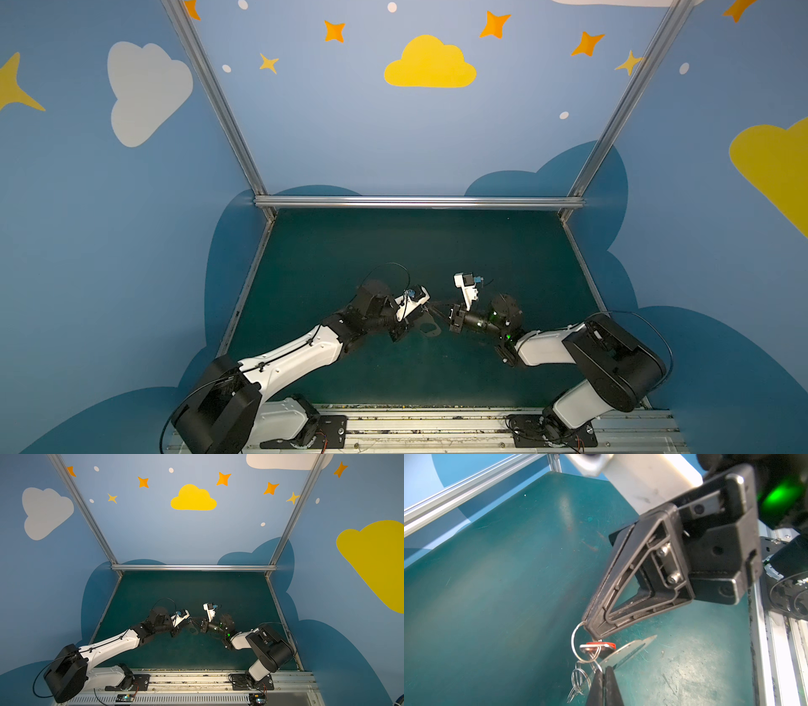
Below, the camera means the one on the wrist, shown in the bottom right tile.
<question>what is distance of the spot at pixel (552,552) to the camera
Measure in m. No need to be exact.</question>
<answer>0.34</answer>
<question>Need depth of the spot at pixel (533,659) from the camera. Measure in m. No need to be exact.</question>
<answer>0.22</answer>
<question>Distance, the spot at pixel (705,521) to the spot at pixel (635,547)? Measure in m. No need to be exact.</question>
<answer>0.04</answer>
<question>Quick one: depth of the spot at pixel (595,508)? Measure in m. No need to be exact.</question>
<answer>0.44</answer>
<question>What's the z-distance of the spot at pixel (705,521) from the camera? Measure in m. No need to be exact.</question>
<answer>0.08</answer>
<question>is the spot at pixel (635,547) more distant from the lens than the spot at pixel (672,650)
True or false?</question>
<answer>false</answer>
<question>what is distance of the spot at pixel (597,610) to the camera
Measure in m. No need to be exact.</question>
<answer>0.09</answer>
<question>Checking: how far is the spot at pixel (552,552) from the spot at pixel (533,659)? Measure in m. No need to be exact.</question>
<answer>0.23</answer>
